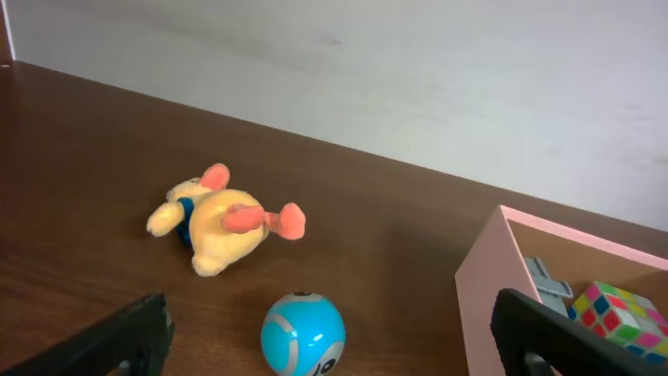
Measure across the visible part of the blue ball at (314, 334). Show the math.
True size ≈ 5.6 cm
Edge pixels: (261, 334), (344, 334)
Size in pixels = 344 - 261 = 83 px
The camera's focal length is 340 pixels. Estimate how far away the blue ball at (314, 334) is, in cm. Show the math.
Distance = focal length · true size / size in pixels = 340 · 5.6 / 83 = 22.9 cm
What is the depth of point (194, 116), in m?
0.563
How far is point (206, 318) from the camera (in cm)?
26.4
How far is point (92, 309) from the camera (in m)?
0.246
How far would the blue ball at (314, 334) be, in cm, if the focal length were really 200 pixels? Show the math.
Distance = focal length · true size / size in pixels = 200 · 5.6 / 83 = 13.5 cm
